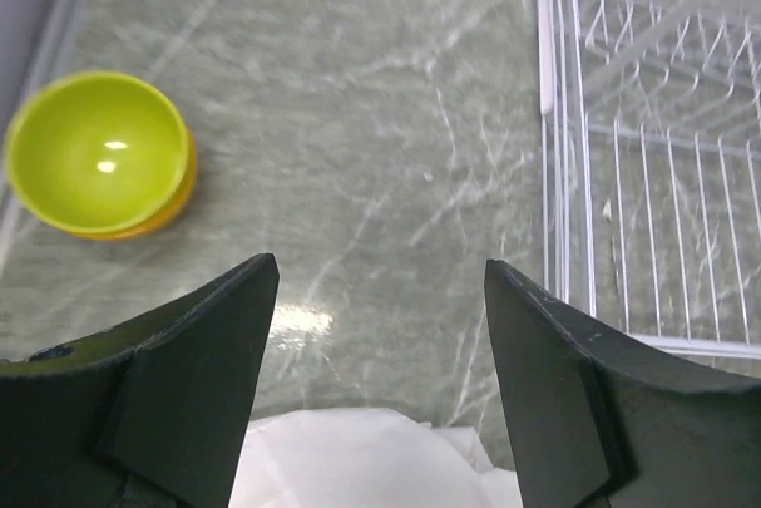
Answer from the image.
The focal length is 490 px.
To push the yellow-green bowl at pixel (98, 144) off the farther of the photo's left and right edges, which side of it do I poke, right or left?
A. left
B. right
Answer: A
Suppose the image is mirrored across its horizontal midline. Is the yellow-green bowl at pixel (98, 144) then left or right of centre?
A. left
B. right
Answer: A
